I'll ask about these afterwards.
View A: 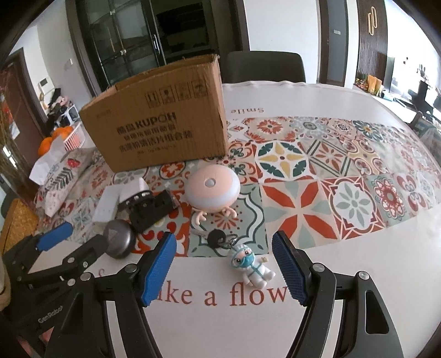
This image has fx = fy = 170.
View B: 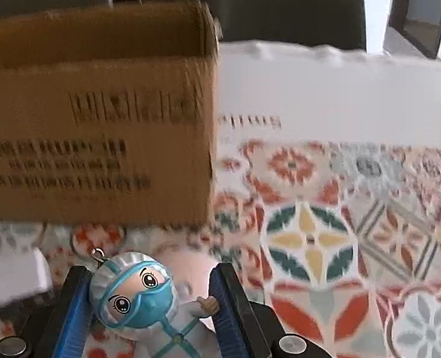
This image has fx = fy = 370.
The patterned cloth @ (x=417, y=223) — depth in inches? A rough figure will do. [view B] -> 13 inches
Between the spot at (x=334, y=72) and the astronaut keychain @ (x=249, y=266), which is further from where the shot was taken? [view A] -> the spot at (x=334, y=72)
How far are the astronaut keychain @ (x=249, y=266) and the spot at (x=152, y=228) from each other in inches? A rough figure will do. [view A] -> 5 inches
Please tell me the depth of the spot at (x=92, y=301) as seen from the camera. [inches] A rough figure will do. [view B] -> 4 inches
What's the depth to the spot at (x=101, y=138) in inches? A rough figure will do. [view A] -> 9 inches
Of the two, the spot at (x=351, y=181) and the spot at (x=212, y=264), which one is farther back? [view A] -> the spot at (x=351, y=181)
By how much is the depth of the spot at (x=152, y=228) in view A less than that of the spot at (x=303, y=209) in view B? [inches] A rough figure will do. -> 5 inches
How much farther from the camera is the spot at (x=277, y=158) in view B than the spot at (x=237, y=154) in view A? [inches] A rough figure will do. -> 5 inches
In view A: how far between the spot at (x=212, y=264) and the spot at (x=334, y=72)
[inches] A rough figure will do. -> 150 inches
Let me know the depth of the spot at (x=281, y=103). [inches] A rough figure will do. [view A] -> 15 inches
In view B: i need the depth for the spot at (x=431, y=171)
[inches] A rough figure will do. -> 15 inches
